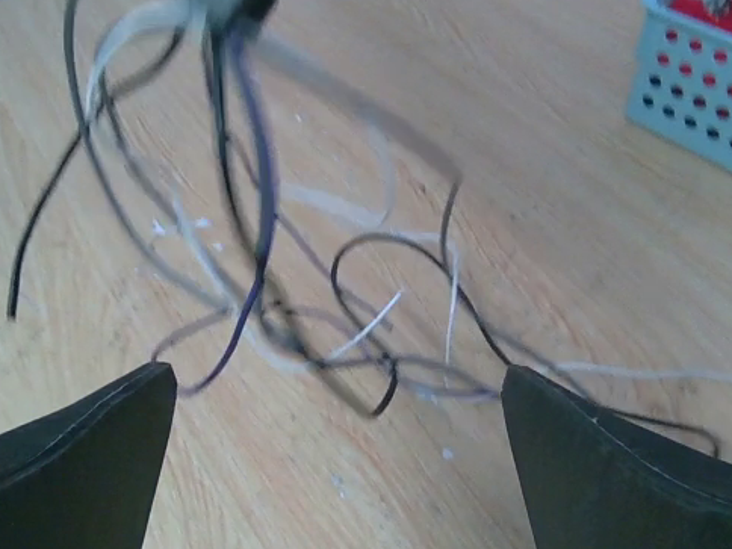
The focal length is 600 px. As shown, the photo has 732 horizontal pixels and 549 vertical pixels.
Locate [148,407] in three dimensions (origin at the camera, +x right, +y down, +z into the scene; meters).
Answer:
(-0.048, 0.029, 0.129)

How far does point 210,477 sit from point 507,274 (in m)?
0.196

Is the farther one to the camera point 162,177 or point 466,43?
point 466,43

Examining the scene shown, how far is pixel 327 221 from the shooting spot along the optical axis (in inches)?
15.00

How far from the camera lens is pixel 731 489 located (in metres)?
0.071

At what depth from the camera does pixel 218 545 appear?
266 mm

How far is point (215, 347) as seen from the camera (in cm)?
33.1

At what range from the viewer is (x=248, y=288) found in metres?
0.355

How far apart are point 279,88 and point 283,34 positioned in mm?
75

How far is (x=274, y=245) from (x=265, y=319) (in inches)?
2.18

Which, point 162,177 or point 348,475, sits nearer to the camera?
point 348,475

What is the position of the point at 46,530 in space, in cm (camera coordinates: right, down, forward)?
(-4.9, 3.9, 8.7)

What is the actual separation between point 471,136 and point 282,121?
0.138m

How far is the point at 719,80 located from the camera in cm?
34.4

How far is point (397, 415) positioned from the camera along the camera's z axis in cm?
29.9

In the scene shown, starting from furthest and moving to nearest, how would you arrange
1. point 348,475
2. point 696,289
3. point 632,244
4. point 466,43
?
point 466,43
point 632,244
point 696,289
point 348,475

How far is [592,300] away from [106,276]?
0.954ft

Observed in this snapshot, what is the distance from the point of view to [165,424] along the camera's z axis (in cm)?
13.9

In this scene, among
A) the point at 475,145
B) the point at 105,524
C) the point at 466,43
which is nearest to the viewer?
the point at 105,524

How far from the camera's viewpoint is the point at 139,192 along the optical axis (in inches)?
16.17

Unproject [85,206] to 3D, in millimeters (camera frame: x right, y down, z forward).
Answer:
(-193, -47, 407)

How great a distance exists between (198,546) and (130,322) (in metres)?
0.140

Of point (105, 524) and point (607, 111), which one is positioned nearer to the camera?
point (105, 524)
